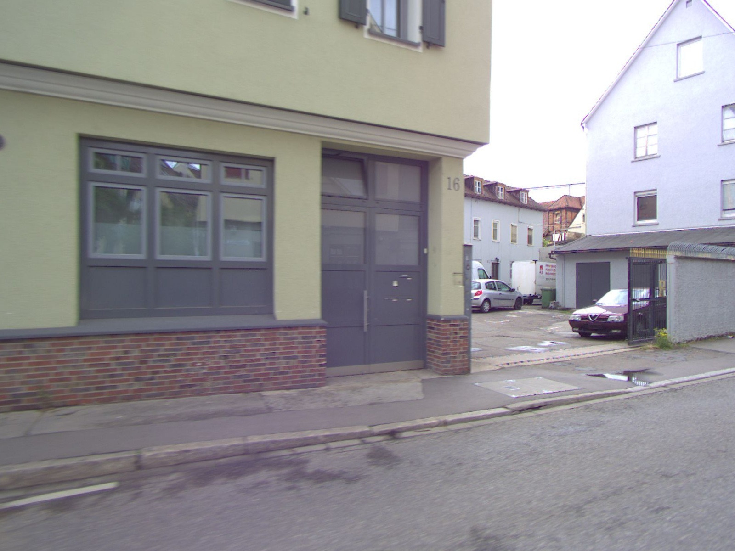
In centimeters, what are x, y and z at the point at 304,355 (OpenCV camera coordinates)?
(-85, 104, 611)

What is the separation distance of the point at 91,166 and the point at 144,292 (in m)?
1.50

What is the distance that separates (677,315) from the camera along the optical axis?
11083 millimetres

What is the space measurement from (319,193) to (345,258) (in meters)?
1.05

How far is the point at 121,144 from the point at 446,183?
4501 millimetres

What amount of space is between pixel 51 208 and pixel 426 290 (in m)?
5.07

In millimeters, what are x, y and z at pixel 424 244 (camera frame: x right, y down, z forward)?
(937, -497, 7422)

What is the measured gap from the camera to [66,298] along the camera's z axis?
514 cm

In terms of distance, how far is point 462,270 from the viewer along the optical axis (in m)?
7.29

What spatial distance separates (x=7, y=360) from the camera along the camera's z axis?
4873 mm

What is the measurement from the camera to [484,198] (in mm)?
31985

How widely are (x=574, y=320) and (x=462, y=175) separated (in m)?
7.30

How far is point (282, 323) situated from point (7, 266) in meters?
2.97

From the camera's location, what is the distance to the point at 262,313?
19.9 ft

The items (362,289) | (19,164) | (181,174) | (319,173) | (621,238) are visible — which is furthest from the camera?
(621,238)

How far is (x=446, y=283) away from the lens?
7.15 metres

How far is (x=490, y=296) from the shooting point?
20865 millimetres

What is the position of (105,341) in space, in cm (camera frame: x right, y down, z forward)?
(-297, 72, 526)

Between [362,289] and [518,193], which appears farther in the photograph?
[518,193]

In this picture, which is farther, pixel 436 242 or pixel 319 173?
pixel 436 242

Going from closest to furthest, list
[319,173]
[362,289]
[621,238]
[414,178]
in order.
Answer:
[319,173]
[362,289]
[414,178]
[621,238]

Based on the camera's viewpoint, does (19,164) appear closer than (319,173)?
Yes

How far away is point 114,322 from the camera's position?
17.5ft
